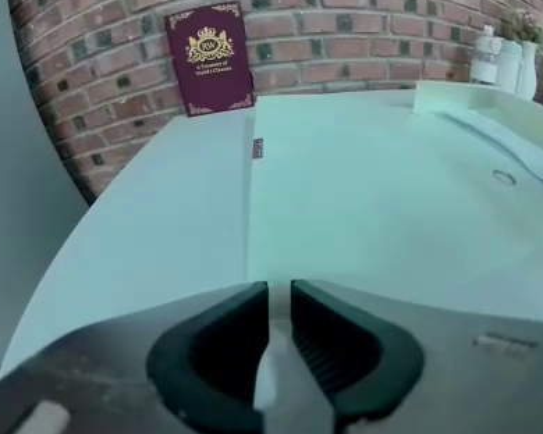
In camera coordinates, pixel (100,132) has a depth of 44.2 cm.
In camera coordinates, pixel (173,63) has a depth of 32.7 cm.
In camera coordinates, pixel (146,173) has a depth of 25.3 cm.
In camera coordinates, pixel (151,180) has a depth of 23.9 cm.
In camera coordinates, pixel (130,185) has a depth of 23.4 cm.
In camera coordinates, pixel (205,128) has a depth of 35.0 cm.
